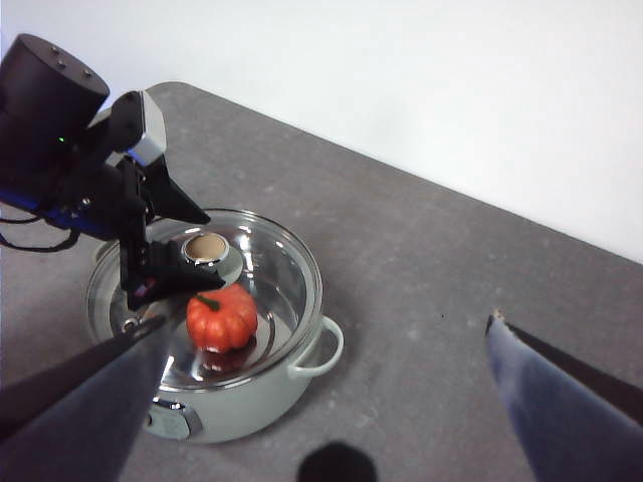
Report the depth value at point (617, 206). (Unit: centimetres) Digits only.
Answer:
72.8
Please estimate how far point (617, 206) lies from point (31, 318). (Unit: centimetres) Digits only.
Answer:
87.2
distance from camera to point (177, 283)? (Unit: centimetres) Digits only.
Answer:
43.9
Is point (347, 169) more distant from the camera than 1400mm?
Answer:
No
